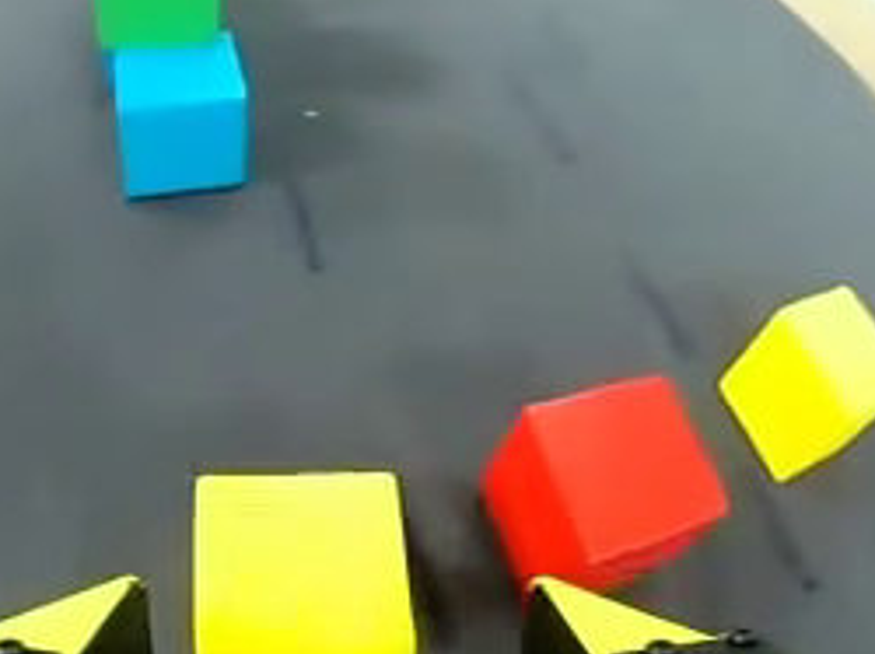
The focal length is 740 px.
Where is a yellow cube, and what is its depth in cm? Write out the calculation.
Location: (302, 582)
Edges: (194, 587), (411, 587)
Size in the image = 411 − 194 = 217 px
Physical size ≈ 3.1 cm
Distance = focal length × physical size ÷ size in the image = 740 × 3.1 ÷ 217 = 10.6 cm
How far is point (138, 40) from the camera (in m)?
0.166
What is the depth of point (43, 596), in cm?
12.0
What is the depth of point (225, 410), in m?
0.148
